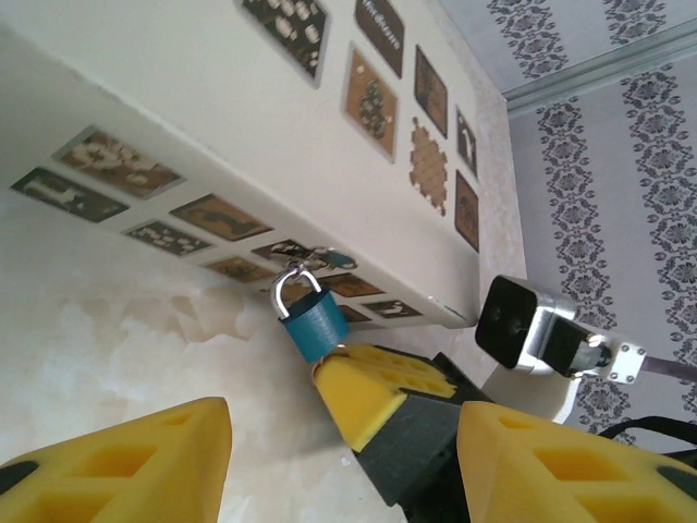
### Which one's nearer, pixel (549, 122) or the hasp at (318, 259)? Use a full sentence.
Weighing pixel (549, 122) against the hasp at (318, 259) for camera distance, the nearer is the hasp at (318, 259).

### Compared to pixel (277, 64), how much farther from the lens is pixel (459, 32)? Answer in cm. Use a full sentence.
From the viewpoint, pixel (459, 32) is farther than pixel (277, 64) by approximately 45.6 centimeters.

### What's the camera depth reading for pixel (679, 119)? Answer in cm. Use a full sentence.
From the lens, pixel (679, 119) is about 64.9 centimeters away.

### From the camera, how far is pixel (361, 268)? Answer in cm. Use a full sentence.
The z-distance from the camera to pixel (361, 268) is 17.0 centimeters.

### Looking at this photo, what's the depth of pixel (247, 333)? Answer in cm. Use a full sentence.
Pixel (247, 333) sits 21.6 centimeters from the camera.

